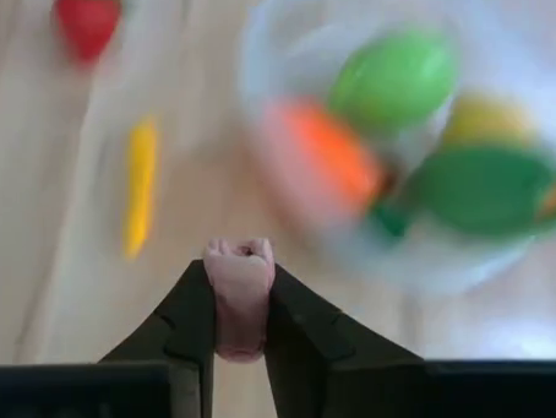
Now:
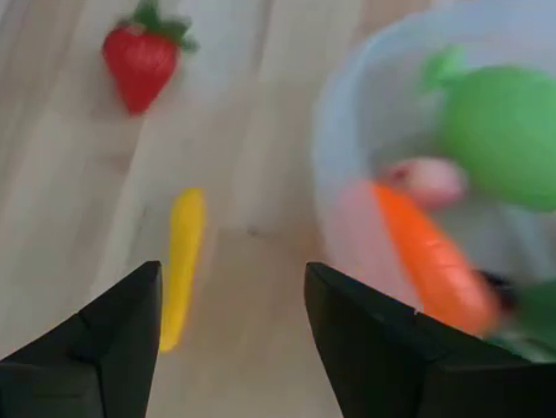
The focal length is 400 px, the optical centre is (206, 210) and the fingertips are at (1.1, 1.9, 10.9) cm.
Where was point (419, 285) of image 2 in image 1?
[323, 179]
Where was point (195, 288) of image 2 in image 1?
[154, 196]
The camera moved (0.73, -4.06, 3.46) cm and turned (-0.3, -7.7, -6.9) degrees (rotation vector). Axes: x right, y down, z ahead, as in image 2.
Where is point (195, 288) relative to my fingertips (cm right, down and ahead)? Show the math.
Same point in image 1: (154, 196)
Lens distortion: small
Without the rotation = (154, 196) rotated by (0.3, 7.7, 6.9) degrees = (210, 191)
Shift in y = 191 - 288 = -97 px
Pixels from centre = 191 - 210 = -19 px
Depth = (focal length * move down - pixels from centre * move ahead) / shift = (400 * (-4.06) - (-19) * 3.46) / (-97) = (-1624 - (-65.74)) / (-97) = -1558.26 / (-97) = 16.1 cm
Right of the camera = (x - centre x) * depth / focal length = (195 - 206) * 16.1 / 400 = -0.4 cm
Down from the camera = (y - centre y) * depth / focal length = (288 - 210) * 16.1 / 400 = 3.1 cm
From the fingertips = (right, down, depth) - fingertips = (-0.4, 3.1, 16.1) - (1.1, 1.9, 10.9) = (-1.5, 1.2, 5.2) cm
If I closed now, would that point be between the fingertips? no
